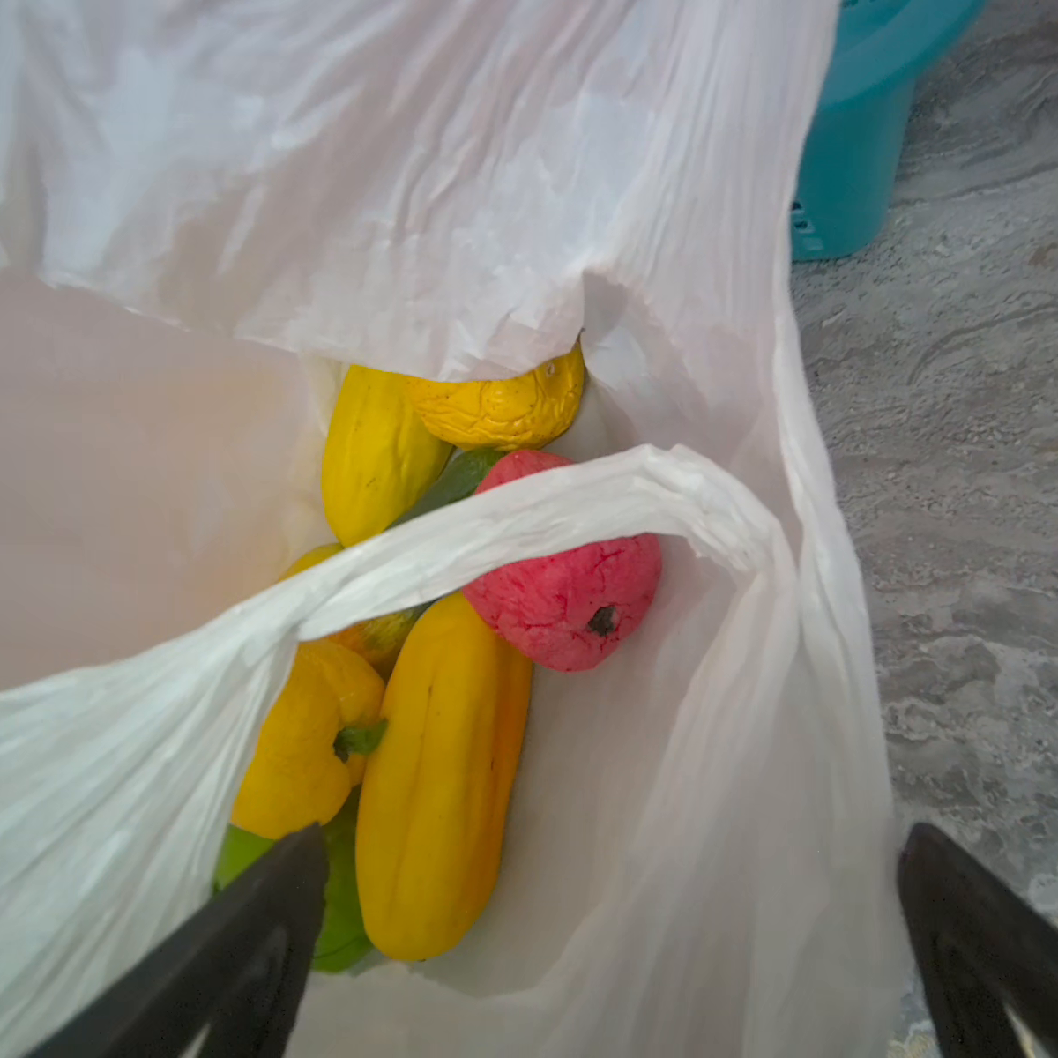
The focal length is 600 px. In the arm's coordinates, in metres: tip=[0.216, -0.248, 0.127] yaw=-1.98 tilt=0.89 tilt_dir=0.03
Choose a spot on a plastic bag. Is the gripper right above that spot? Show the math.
Plastic bag: at (415, 185)
Where the gripper would land: (776, 790)
Offset right in the image ~ -0.017 m
Offset up in the image ~ 0.102 m
Image right, in the arm's axes = (cos(yaw), sin(yaw)) = (cos(-1.98), sin(-1.98)) = (-0.398, -0.917)
Image up, in the arm's axes = (-sin(yaw), cos(yaw)) = (0.917, -0.398)
Move = offset right * image right + offset up * image up = -0.017 * (-0.398, -0.917) + 0.102 * (0.917, -0.398) = (0.100, -0.025) m
Goal = tip + move = (0.216, -0.248) + (0.100, -0.025) = (0.316, -0.273) m
Distance to move = sqrt(0.100**2 + (-0.025)**2) = 0.103 m
Lined up (within 0.02 m)? 0.103 >= 0.02, so no
